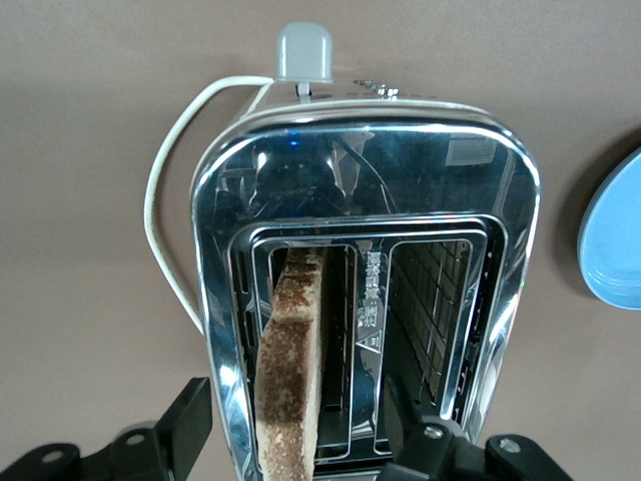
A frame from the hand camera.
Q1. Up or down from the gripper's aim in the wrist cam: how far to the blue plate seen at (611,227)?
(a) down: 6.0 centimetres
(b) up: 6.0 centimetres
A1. (b) up: 6.0 centimetres

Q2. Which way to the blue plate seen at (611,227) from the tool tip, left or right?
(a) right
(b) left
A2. (a) right

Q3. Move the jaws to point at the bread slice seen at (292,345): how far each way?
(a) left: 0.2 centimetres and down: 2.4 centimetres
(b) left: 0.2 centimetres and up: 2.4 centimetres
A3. (b) left: 0.2 centimetres and up: 2.4 centimetres

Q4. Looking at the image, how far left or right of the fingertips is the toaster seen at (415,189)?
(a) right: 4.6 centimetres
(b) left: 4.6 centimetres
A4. (a) right: 4.6 centimetres

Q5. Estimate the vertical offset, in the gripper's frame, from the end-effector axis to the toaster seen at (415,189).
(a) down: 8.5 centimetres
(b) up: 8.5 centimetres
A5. (b) up: 8.5 centimetres

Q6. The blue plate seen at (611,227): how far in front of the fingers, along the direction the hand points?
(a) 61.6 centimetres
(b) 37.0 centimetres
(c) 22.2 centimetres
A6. (c) 22.2 centimetres

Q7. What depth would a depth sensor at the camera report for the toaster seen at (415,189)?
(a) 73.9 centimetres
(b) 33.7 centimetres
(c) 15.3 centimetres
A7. (c) 15.3 centimetres

